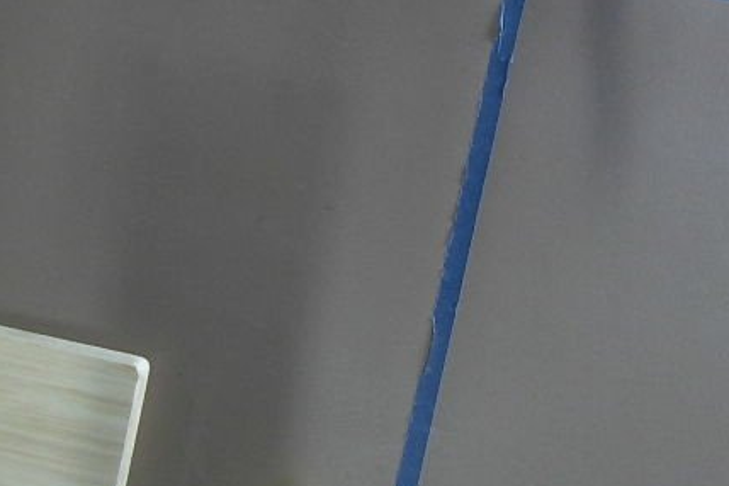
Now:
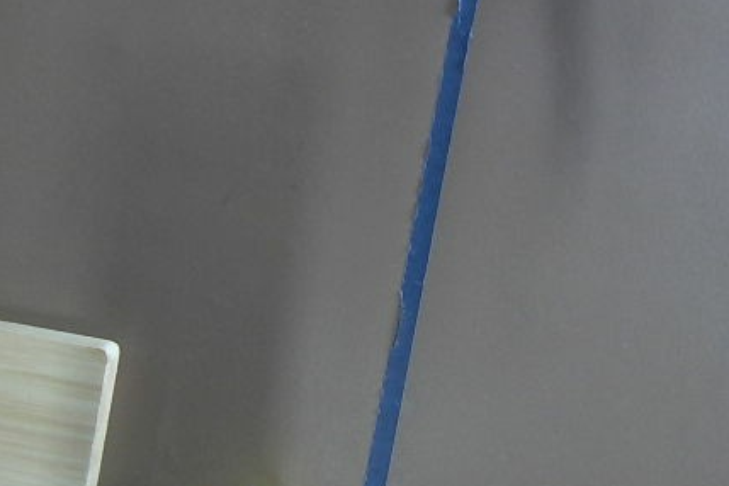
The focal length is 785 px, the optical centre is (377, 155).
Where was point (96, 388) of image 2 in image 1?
[125, 404]
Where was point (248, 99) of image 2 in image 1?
[286, 118]
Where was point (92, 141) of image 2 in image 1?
[128, 156]
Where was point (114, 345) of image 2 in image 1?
[145, 362]
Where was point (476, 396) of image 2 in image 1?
[506, 425]
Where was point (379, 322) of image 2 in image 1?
[410, 346]
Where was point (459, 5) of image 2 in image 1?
[500, 31]
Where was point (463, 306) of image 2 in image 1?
[495, 334]
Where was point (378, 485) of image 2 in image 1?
out of view
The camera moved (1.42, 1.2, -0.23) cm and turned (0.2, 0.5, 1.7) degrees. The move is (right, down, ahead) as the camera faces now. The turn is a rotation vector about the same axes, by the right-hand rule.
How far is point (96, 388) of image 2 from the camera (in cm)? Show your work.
Same point in image 1: (125, 404)
Lens distortion: small
With the camera's turn undone = (125, 404) rotated by (-0.2, -0.5, -1.7) degrees = (125, 415)
Shift in x = 125 - 96 = 29 px
Pixels from centre = 125 - 377 = -252 px
Depth = (focal length * move right - pixels from centre * move ahead) / shift = (785 * 1.42 - (-252) * (-0.23)) / 29 = (1114.7 - 57.96) / 29 = 1056.74 / 29 = 36.4 cm
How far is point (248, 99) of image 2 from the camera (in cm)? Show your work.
Same point in image 1: (286, 118)
Lens distortion: small
With the camera's turn undone = (286, 118) rotated by (-0.2, -0.5, -1.7) degrees = (278, 124)
Shift in x = 278 - 248 = 30 px
Pixels from centre = 278 - 377 = -99 px
Depth = (focal length * move right - pixels from centre * move ahead) / shift = (785 * 1.42 - (-99) * (-0.23)) / 30 = (1114.7 - 22.77) / 30 = 1091.93 / 30 = 36.4 cm
